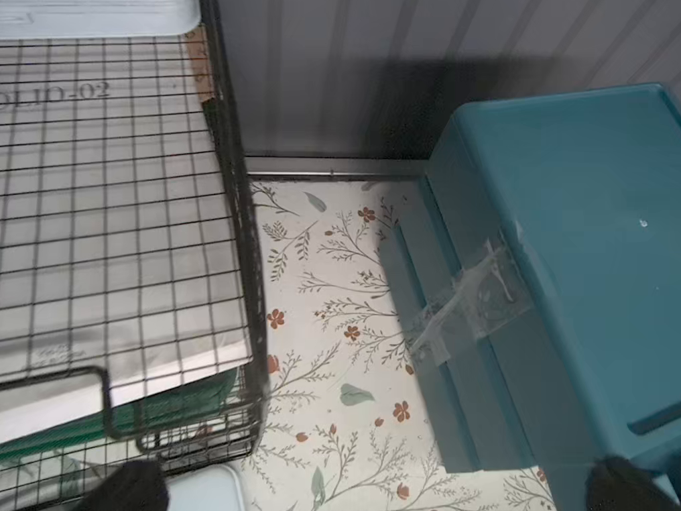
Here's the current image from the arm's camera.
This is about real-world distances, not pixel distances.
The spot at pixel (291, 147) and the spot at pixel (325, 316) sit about 196 mm from each other.
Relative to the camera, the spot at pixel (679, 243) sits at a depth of 262 mm.
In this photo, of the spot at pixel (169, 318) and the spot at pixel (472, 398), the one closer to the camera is the spot at pixel (169, 318).
